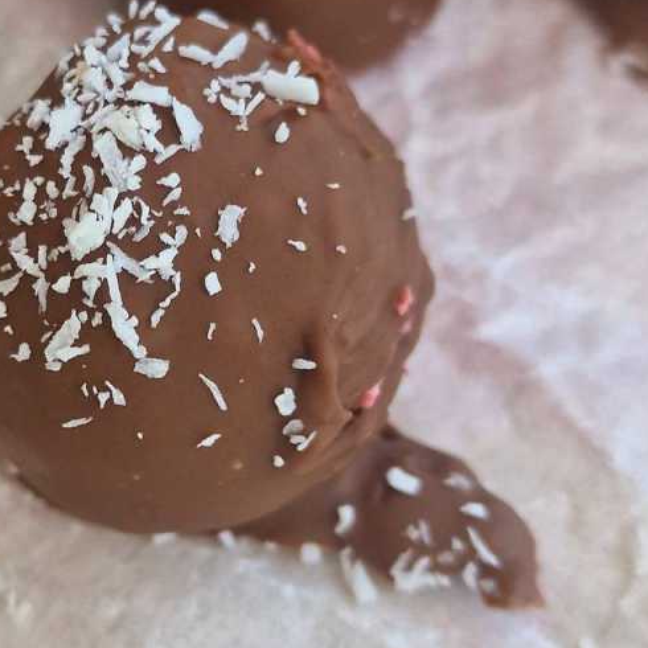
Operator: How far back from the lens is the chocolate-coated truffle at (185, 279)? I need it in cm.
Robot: approx. 14.0 cm
